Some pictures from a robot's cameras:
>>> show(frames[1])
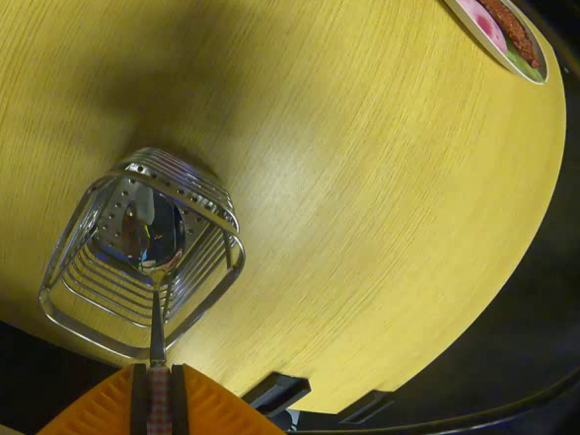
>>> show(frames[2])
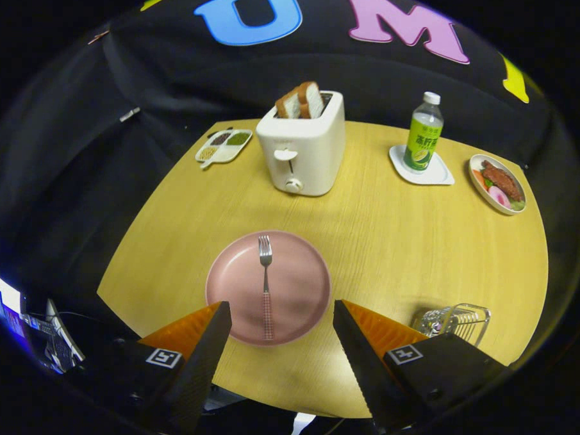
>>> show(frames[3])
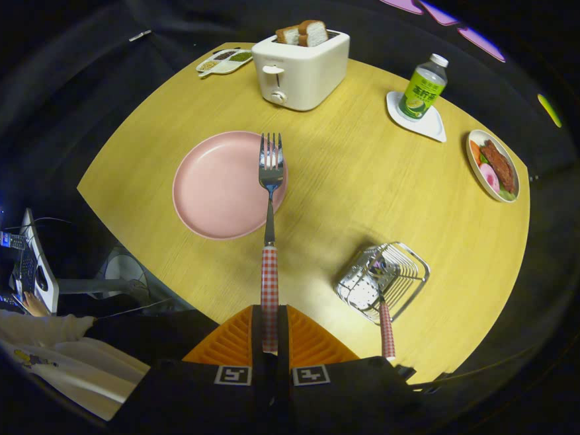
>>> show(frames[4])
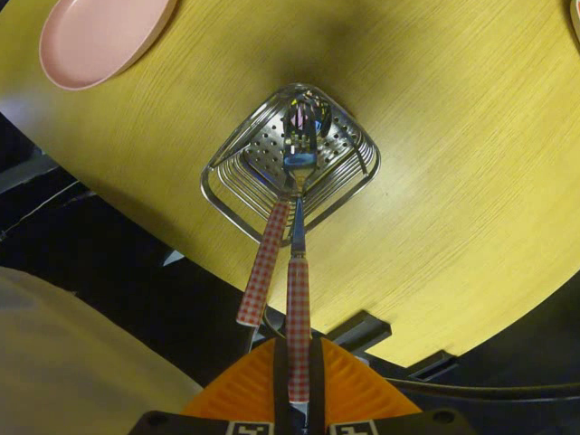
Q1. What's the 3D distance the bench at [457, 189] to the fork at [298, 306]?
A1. 208 millimetres

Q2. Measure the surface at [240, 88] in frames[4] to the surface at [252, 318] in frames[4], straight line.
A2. 214 millimetres

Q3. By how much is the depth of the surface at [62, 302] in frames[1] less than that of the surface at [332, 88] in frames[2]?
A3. 293 millimetres

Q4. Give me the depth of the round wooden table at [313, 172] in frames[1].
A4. 237 millimetres

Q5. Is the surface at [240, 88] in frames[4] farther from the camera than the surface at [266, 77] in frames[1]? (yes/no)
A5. Yes

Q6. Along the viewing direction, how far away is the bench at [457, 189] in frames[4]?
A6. 253 millimetres

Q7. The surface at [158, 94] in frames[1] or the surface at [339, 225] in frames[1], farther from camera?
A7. The surface at [339, 225] in frames[1]

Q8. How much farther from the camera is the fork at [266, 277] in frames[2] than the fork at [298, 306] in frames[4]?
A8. 175 millimetres

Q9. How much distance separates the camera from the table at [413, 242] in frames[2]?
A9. 317 millimetres

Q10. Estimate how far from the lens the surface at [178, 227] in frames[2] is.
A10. 430 millimetres

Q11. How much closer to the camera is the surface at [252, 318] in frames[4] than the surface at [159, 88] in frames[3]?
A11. 320 millimetres

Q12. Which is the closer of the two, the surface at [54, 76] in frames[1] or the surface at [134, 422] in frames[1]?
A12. The surface at [134, 422] in frames[1]

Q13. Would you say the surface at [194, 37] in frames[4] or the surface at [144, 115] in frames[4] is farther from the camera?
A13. The surface at [144, 115] in frames[4]

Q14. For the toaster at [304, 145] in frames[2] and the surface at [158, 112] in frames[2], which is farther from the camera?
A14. The surface at [158, 112] in frames[2]

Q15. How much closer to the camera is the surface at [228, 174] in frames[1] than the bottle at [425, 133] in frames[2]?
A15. 83 millimetres

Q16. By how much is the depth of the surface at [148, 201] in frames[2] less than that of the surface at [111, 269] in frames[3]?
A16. 532 millimetres

